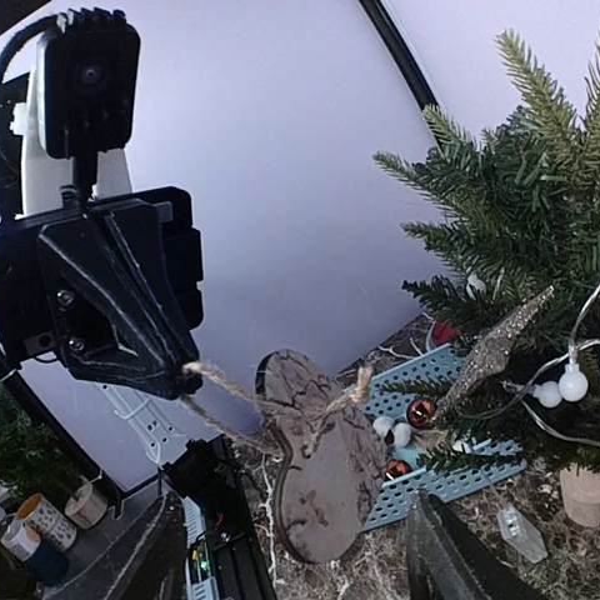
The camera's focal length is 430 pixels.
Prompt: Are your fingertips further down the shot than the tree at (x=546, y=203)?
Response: Yep.

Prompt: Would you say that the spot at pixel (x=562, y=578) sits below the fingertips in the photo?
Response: Yep.

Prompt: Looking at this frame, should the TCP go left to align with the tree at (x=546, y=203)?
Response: Nope.

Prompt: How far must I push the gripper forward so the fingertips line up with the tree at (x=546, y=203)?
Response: Around 118 mm to go.

